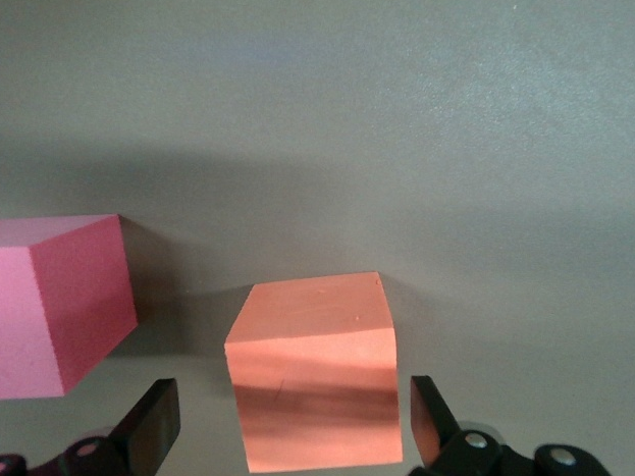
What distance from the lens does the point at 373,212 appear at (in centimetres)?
18.7

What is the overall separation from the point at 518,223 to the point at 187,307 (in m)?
0.169

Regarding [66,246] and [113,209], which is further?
[113,209]

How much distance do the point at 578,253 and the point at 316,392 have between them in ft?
0.474

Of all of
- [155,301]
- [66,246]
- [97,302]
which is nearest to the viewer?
[66,246]

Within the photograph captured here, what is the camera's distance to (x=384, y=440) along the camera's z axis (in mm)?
141

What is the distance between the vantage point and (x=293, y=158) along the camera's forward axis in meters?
0.182

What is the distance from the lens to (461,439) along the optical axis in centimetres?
10.5

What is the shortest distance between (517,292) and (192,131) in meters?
0.175

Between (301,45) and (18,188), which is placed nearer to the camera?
(301,45)

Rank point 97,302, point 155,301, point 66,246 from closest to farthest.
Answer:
point 66,246
point 97,302
point 155,301

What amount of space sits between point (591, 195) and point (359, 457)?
155 mm

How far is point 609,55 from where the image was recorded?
0.544 ft

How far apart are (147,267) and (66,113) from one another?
0.080m

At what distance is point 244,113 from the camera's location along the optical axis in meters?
0.178

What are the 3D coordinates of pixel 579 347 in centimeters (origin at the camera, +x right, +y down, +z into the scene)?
(13.6, 5.7, 20.1)

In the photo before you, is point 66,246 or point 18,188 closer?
point 66,246

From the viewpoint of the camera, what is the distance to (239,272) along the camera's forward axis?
19.8cm

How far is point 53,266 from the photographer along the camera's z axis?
14.6 cm

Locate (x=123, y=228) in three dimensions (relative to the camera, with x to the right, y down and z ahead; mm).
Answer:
(-95, -5, 194)

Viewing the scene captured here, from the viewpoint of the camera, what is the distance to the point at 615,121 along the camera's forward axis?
0.172 metres

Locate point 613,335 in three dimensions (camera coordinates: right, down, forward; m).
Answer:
(0.152, 0.050, 0.199)

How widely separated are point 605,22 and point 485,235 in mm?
101
